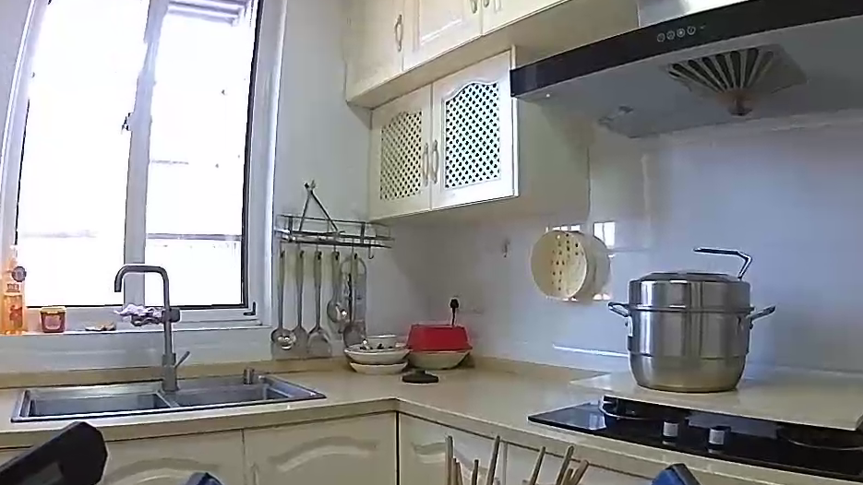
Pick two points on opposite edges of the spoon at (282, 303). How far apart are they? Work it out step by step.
Real size ≈ 35.2 cm
Endpoints: (282, 242), (282, 351)
Apparent size = 351 − 242 = 109 px
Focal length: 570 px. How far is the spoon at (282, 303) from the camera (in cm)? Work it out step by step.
Depth = focal length × real size ÷ apparent size = 570 × 35.2 ÷ 109 = 184.1 cm
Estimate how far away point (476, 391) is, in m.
1.54
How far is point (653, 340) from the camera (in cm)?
108.0
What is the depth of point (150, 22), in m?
1.53
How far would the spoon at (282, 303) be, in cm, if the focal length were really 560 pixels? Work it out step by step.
Depth = focal length × real size ÷ apparent size = 560 × 35.2 ÷ 109 = 180.8 cm
